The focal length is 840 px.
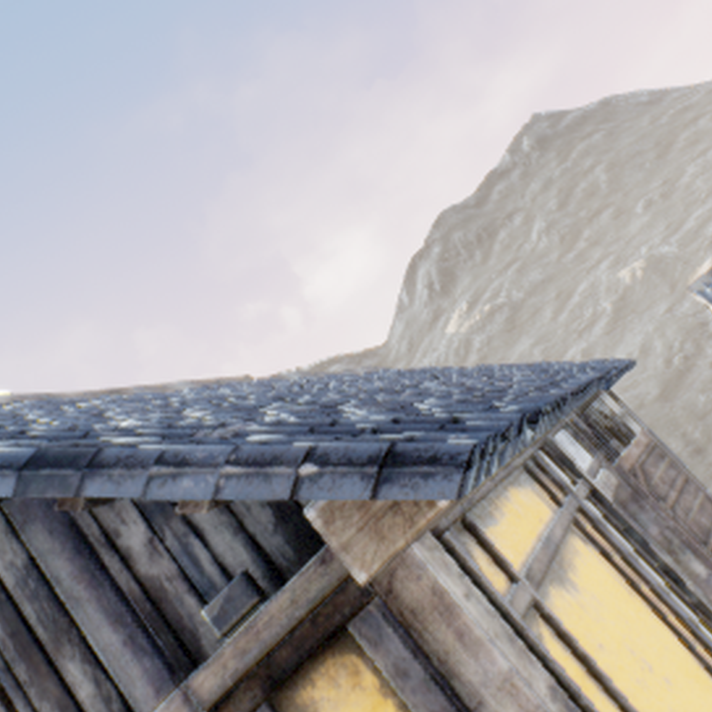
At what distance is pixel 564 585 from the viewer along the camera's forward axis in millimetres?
4392

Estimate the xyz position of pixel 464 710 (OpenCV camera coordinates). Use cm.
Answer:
(40, 125, 323)

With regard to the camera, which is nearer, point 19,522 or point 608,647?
point 19,522

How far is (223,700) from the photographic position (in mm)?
3478

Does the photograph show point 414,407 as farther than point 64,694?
Yes

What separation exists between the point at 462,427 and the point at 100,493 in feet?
3.83

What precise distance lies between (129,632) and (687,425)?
4847 cm

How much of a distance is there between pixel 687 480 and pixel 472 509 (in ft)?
16.9

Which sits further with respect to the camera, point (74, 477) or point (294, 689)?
point (294, 689)

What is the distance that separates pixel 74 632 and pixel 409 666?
4.34 ft

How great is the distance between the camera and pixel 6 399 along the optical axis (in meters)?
7.04

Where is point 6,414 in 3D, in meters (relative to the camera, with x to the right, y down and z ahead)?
(-2.19, 0.32, 5.40)

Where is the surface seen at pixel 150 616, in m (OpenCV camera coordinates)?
(-0.78, 0.96, 3.38)

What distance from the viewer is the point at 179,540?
3330mm

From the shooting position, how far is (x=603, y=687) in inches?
147

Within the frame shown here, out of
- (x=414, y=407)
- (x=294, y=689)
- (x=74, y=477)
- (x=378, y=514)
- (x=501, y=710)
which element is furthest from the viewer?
(x=414, y=407)

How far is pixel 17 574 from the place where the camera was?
3.59m

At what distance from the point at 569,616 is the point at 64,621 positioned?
7.32ft

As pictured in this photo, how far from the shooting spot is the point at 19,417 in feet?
16.8

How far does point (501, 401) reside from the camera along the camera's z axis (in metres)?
3.97

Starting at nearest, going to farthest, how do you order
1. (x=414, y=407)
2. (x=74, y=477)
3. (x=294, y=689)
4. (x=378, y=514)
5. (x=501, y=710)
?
(x=378, y=514), (x=74, y=477), (x=501, y=710), (x=294, y=689), (x=414, y=407)

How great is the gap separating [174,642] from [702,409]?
48.8 meters

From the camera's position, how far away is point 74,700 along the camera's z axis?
3.50m
